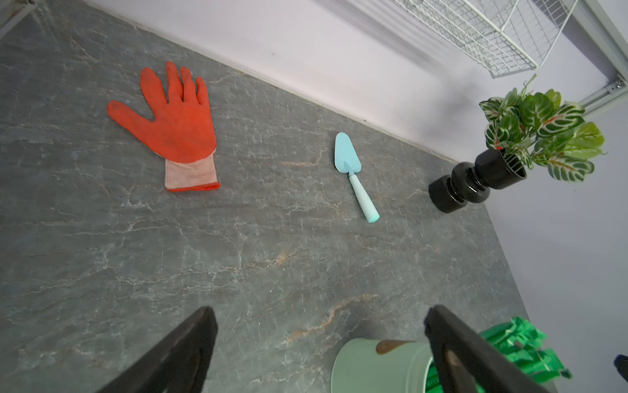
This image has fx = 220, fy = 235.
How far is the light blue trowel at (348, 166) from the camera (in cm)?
45.7
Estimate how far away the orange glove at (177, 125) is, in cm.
33.8
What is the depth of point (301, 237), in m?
0.373
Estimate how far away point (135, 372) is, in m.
0.060
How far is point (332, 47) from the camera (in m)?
0.486
